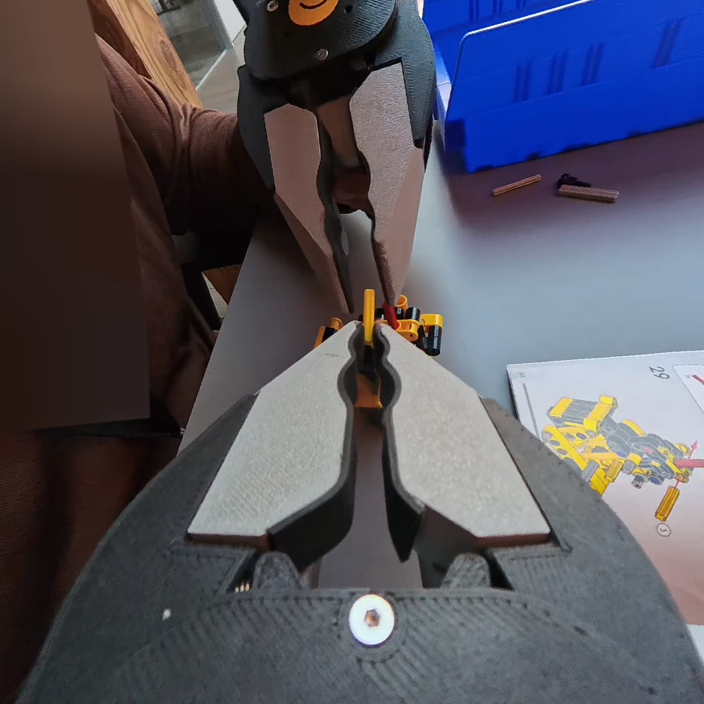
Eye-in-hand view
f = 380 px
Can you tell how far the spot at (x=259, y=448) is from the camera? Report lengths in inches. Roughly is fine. It's roughly 3 in from the lens.
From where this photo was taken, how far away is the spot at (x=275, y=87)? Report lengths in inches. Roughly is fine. That's 7 in.
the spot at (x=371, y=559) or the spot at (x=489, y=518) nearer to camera That would be the spot at (x=489, y=518).
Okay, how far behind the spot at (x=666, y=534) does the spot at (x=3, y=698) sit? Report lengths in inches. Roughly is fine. Looks like 3 in.
